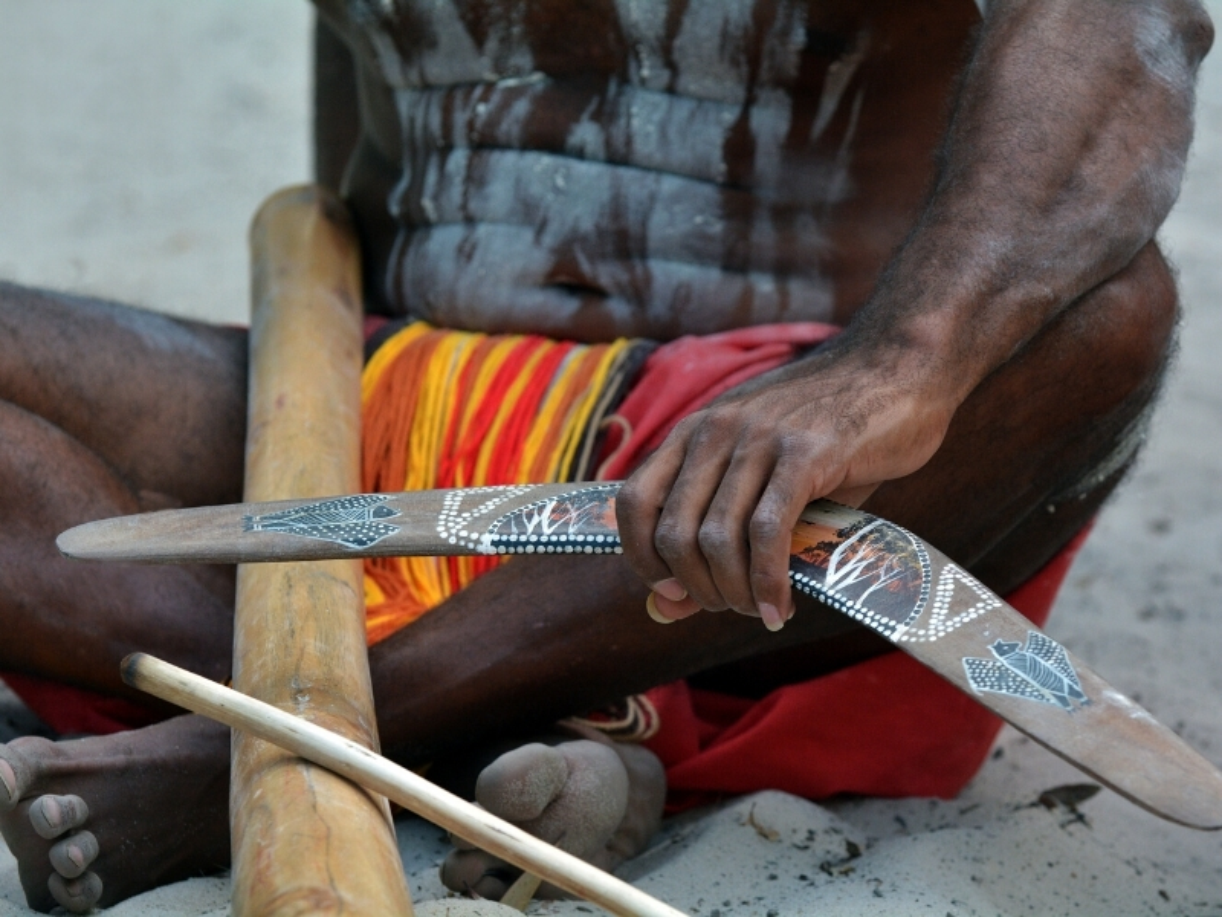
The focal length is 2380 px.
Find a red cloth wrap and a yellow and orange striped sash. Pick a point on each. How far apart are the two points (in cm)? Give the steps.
Red cloth wrap: at (824, 712), depth ≈ 127.6 cm
Yellow and orange striped sash: at (471, 436), depth ≈ 131.1 cm
Difference in the image plane ≈ 24.2 cm
Depth difference = 131.1 - 127.6 = 3.5 cm
Total distance = √(difference in the image plane² + depth difference²) = √(24.2² + 3.5²) = 24.5 cm
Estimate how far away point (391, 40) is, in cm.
140.0
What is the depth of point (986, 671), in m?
0.97
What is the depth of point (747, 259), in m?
1.33
